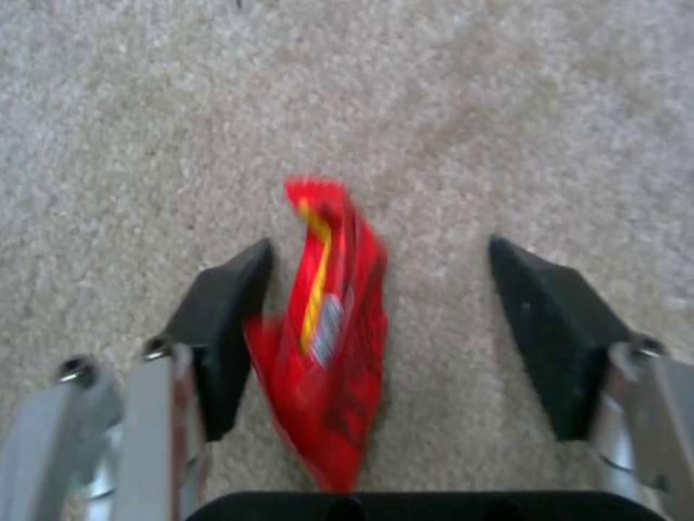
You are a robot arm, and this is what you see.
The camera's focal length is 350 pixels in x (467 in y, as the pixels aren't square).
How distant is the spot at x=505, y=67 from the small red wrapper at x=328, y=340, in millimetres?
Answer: Around 112 millimetres
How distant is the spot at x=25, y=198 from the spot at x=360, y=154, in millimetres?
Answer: Around 141 millimetres
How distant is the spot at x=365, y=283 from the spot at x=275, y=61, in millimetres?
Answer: Around 85 millimetres
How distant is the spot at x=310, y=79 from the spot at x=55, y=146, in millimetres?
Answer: Around 110 millimetres
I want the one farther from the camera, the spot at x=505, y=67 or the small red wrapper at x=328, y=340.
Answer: The spot at x=505, y=67
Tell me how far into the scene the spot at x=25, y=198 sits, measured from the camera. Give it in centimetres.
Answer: Around 14.6 centimetres
